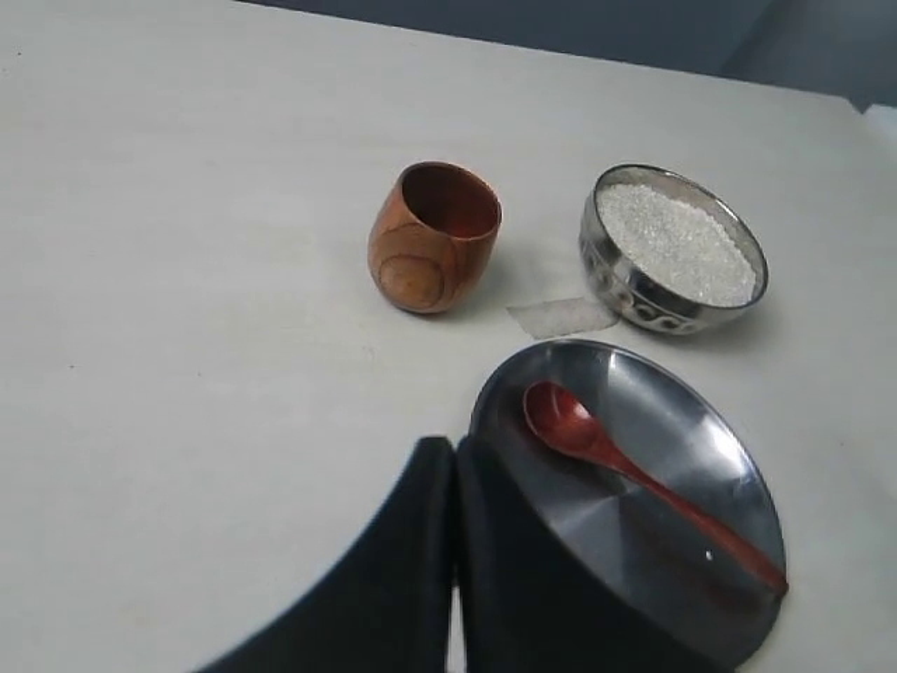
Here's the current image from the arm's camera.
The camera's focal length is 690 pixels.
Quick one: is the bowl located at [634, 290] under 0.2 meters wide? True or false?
true

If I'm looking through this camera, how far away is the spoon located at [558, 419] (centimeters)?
approx. 41.7 centimeters

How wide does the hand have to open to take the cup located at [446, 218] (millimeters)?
approx. 69 millimeters

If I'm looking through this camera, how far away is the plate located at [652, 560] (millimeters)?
approx. 389 millimeters

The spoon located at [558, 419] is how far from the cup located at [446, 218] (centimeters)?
approx. 14.7 centimeters

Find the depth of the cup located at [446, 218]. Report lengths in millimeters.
approx. 449 millimeters

